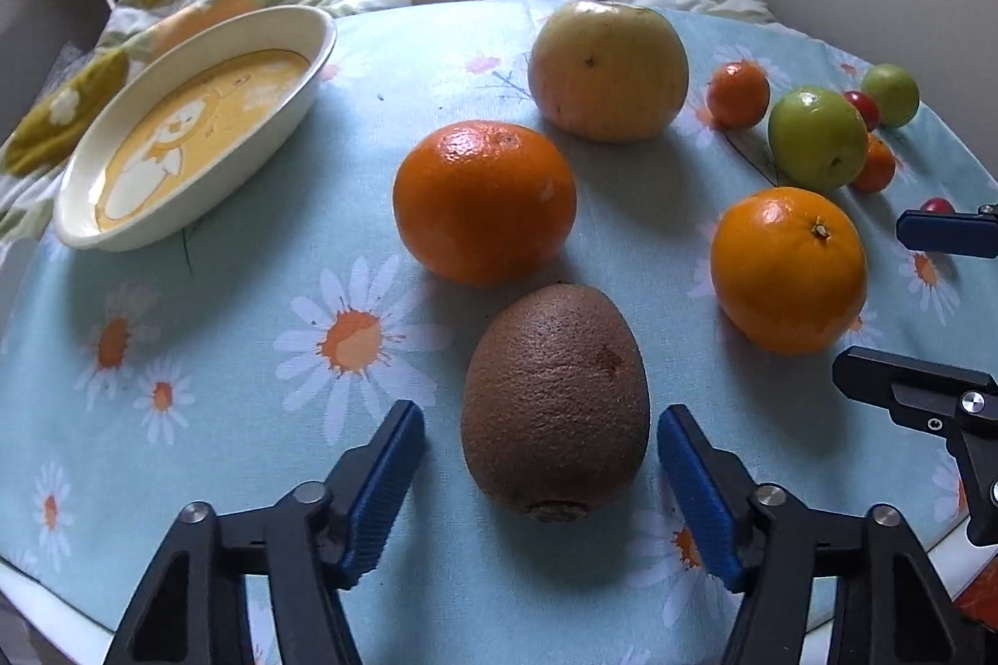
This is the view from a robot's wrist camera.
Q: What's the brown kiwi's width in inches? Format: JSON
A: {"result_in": 1.8}
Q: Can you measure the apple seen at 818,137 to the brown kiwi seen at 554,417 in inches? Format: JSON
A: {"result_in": 6.8}
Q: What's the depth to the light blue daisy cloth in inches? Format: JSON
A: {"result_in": 4.9}
